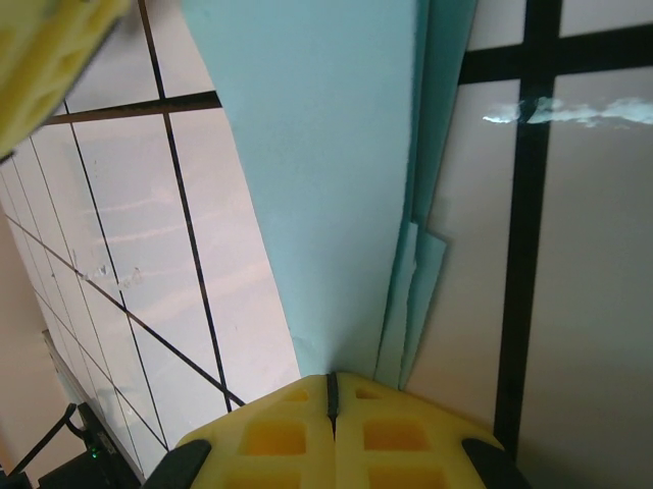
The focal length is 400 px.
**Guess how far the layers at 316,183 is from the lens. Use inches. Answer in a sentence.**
The layers at 316,183 has a depth from the camera of 3.1in.

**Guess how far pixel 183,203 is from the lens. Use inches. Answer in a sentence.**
Pixel 183,203 has a depth from the camera of 4.9in.

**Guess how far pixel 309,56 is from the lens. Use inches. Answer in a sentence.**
Pixel 309,56 has a depth from the camera of 2.7in.

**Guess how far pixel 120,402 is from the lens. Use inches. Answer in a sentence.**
Pixel 120,402 has a depth from the camera of 12.7in.

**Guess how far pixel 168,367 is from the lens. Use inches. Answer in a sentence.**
Pixel 168,367 has a depth from the camera of 7.6in.

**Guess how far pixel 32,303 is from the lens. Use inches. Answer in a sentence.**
Pixel 32,303 has a depth from the camera of 24.3in.

